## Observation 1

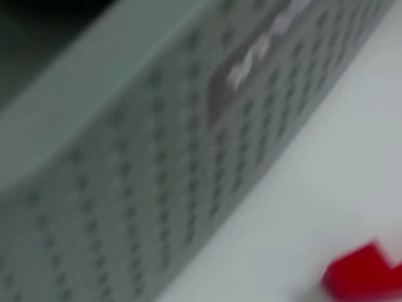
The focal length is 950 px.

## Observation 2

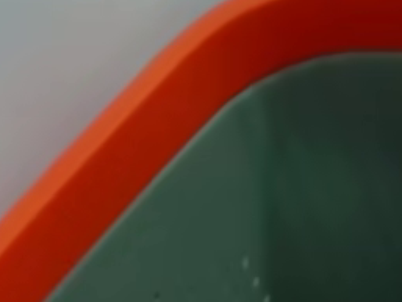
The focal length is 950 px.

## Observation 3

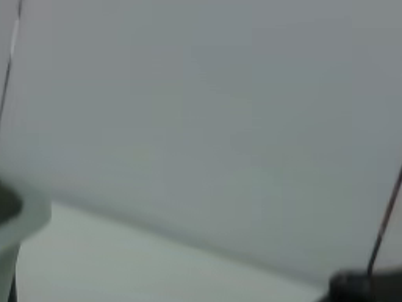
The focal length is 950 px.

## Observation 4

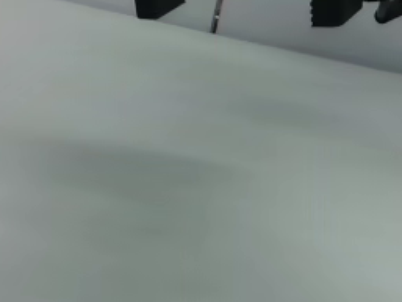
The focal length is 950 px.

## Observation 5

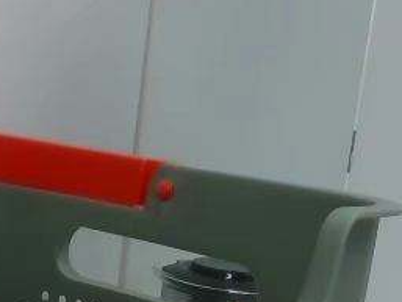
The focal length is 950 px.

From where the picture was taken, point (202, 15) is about 0.696 metres away.
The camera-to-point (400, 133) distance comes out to 0.953 metres.
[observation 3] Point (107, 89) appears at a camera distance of 0.913 metres.
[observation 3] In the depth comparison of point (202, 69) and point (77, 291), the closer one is point (77, 291).
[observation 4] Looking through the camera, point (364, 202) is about 0.534 metres away.
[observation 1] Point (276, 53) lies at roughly 0.217 metres from the camera.
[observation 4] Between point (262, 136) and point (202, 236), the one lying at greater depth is point (262, 136).
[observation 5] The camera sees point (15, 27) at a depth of 0.539 metres.
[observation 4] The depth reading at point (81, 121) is 0.557 metres.
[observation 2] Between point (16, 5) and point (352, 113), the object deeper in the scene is point (352, 113).
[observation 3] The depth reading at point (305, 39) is 0.858 metres.
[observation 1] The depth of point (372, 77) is 0.322 metres.
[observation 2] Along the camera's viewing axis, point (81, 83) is 0.263 metres out.
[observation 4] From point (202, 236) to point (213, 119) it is 0.162 metres.
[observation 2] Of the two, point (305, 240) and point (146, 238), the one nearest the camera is point (146, 238).
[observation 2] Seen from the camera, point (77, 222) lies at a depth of 0.246 metres.
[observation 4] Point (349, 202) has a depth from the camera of 0.530 metres.
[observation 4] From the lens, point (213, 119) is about 0.605 metres away.
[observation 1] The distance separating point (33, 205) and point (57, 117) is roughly 0.028 metres.
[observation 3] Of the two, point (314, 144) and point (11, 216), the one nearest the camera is point (11, 216).
